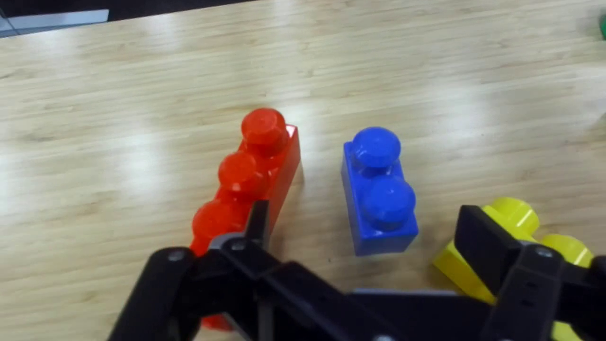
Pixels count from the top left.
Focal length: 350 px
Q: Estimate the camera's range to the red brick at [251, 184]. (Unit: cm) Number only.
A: 16.5
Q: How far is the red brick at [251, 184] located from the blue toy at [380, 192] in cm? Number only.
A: 6.3
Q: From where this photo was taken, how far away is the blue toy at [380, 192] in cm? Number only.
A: 17.1
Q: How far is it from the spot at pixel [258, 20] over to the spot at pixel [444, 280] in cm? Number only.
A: 26.5
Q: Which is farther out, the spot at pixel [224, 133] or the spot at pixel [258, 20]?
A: spot at pixel [258, 20]
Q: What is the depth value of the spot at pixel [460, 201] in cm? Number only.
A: 22.3
